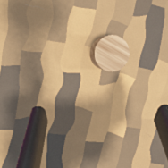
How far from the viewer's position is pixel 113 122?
21.1 centimetres

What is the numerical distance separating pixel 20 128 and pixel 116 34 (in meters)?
0.141

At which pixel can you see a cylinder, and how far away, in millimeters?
(110,53), 174 millimeters

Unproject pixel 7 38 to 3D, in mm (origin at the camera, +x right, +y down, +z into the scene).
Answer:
(-74, -44, 177)

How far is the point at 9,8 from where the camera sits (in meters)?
0.173

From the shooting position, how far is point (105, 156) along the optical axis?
0.709 feet

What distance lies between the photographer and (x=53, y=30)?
183 mm

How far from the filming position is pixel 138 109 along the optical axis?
213 millimetres

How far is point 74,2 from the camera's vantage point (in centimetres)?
18.2

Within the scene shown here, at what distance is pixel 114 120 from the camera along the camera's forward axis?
0.210 metres

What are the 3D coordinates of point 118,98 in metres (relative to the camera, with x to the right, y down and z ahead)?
(0.039, 0.017, 0.207)

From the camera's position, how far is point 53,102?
0.640 ft
